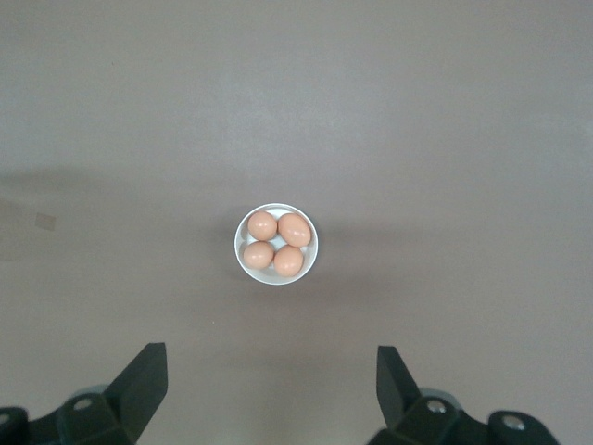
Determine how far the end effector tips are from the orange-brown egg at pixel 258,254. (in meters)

roughly 0.353 m

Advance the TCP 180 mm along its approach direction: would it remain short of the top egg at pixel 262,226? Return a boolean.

true

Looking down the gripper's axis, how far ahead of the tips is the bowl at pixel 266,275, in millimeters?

roughly 359 mm

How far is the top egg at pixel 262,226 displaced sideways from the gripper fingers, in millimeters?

left by 37 mm

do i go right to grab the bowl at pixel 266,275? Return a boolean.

false

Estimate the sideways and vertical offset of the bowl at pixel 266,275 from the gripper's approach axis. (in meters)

left by 0.033 m, down by 0.058 m

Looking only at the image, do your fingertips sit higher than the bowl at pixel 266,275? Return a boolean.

false

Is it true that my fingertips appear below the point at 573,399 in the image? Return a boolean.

false

